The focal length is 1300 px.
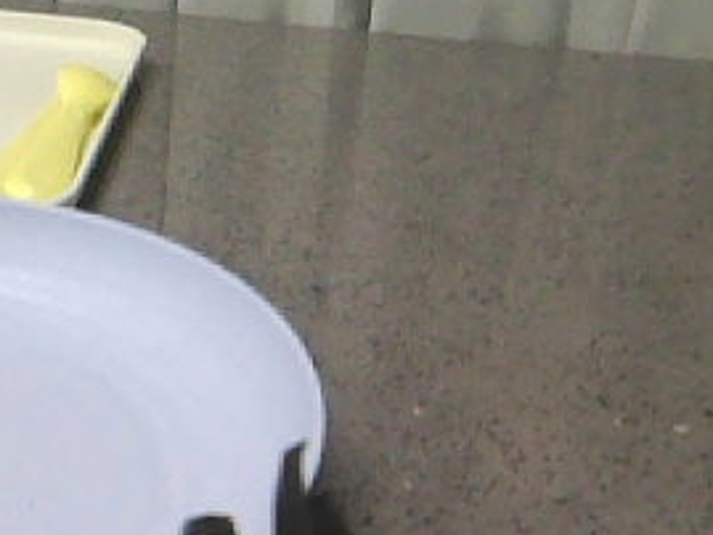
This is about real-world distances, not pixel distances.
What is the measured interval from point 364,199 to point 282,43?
0.780 feet

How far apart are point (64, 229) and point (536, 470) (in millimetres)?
152

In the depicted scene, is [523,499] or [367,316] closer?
[523,499]

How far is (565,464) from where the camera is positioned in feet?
1.155

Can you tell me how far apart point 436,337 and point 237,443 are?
0.373 ft

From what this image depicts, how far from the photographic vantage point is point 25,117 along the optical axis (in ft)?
1.805

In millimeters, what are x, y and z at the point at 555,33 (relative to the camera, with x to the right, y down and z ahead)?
(114, -136, 768)

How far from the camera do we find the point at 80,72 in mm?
563

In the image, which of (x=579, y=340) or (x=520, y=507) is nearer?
(x=520, y=507)

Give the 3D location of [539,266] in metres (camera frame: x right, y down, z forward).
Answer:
(0.065, -0.001, 0.473)

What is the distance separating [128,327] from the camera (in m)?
0.363

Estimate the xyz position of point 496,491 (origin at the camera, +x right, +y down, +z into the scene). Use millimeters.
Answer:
(35, 57, 336)

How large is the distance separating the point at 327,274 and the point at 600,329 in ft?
0.299

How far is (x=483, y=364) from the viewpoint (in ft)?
1.309

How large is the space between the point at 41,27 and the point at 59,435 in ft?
1.238

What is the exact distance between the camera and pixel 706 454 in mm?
365

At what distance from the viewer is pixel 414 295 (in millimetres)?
437

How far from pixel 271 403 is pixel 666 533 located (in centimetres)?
10.1

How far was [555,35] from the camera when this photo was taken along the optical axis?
0.769 meters

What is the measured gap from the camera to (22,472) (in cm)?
30.9
